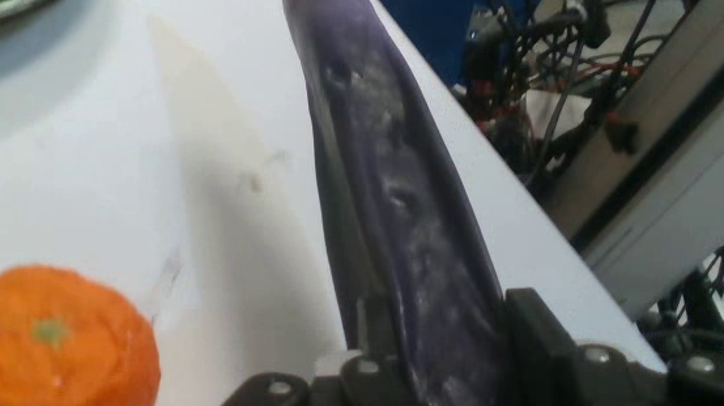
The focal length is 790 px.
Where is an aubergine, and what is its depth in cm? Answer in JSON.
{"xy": [417, 289], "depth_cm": 17.9}
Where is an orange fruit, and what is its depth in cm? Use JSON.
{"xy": [37, 397], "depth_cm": 18.9}
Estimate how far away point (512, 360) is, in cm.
17.4
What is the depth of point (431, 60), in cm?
109.7
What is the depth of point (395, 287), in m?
0.177
